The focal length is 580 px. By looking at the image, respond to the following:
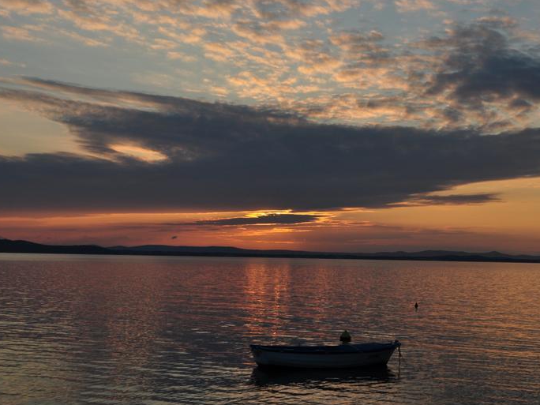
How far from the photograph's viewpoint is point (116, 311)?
3014 inches

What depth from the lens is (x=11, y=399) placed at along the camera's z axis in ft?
100

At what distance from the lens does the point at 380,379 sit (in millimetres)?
38039

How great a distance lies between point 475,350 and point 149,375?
1082 inches

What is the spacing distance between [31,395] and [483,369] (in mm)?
28704

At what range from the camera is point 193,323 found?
213 ft

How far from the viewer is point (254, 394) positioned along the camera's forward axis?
3303 cm

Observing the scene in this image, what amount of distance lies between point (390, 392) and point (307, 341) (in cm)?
2114

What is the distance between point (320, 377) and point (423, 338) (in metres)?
20.8

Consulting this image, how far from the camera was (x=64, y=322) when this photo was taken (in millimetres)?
63377

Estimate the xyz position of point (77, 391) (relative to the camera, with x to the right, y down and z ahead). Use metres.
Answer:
(-10.46, 10.39, 32.48)

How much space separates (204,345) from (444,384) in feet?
72.2

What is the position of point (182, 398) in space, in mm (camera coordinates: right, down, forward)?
(-4632, 10481, 31241)

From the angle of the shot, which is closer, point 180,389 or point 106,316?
point 180,389

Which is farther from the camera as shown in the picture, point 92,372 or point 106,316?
point 106,316

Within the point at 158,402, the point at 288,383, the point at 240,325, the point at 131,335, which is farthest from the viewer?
the point at 240,325

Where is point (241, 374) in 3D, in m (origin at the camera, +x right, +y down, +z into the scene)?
(-1.90, 11.49, 38.72)

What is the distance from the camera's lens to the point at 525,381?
35.7 meters

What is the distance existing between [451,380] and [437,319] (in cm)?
3770

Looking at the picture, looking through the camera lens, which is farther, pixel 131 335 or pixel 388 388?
pixel 131 335

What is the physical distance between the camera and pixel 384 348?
41.7 metres

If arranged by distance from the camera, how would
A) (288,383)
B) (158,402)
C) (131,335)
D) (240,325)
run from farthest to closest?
(240,325)
(131,335)
(288,383)
(158,402)

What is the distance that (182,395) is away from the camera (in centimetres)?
3176
